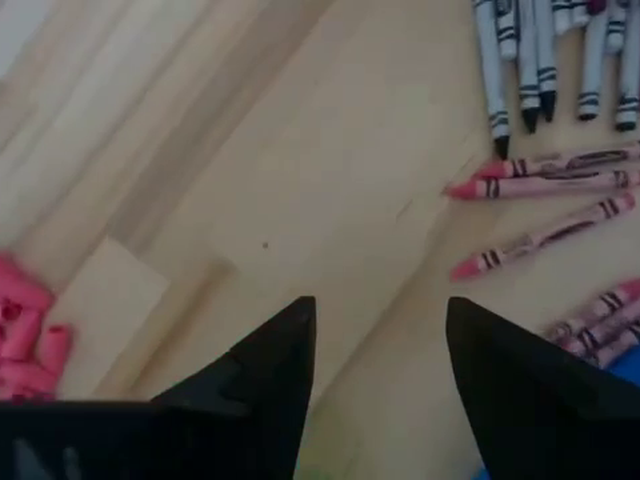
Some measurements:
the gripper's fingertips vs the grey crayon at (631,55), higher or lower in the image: lower
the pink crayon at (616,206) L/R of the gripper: right
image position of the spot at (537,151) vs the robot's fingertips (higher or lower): higher
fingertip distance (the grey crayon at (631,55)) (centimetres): 19.0
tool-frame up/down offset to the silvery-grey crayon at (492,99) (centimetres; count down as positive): -5.0
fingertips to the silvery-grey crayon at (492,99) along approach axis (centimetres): 12.2
